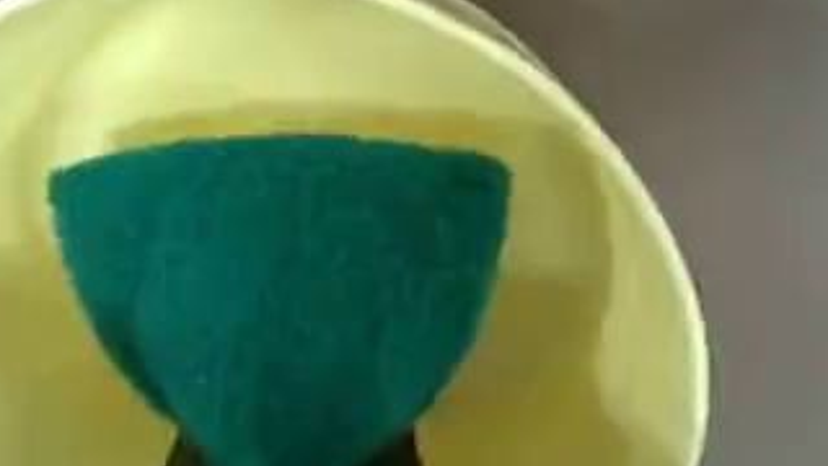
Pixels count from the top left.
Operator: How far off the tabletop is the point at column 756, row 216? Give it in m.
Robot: Approx. 0.000 meters.
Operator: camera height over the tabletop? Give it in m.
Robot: Approx. 0.151 meters.
